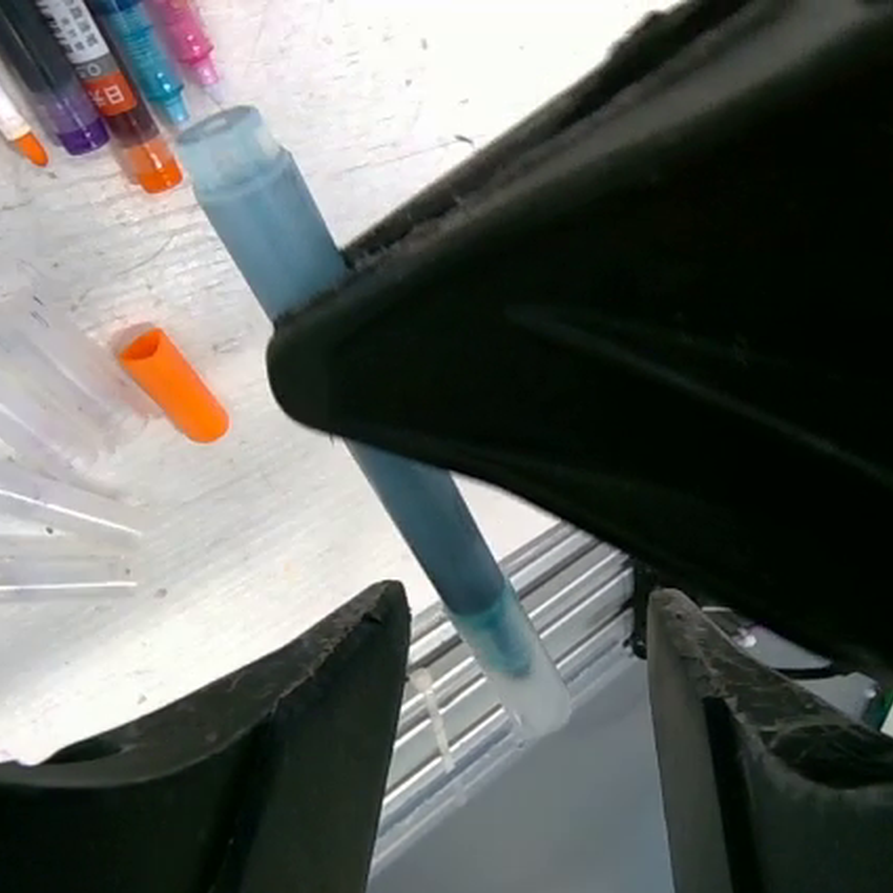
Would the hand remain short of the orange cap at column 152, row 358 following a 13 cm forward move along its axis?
No
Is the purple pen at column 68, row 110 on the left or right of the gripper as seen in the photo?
Left
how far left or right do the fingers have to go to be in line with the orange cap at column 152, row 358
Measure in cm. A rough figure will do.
9 cm left
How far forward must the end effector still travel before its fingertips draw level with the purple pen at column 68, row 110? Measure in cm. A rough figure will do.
9 cm
